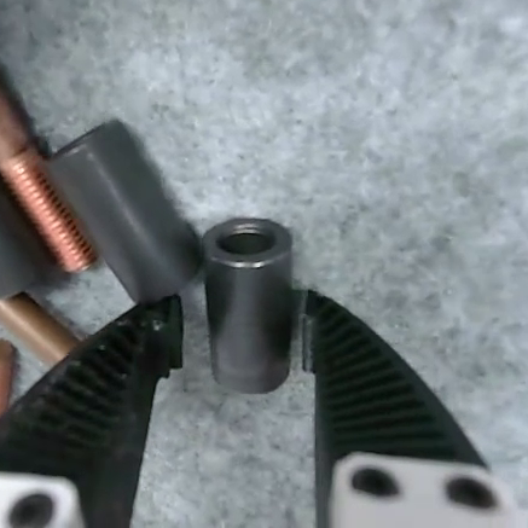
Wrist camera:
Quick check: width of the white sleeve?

I don't see a white sleeve.

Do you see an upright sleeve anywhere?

Yes

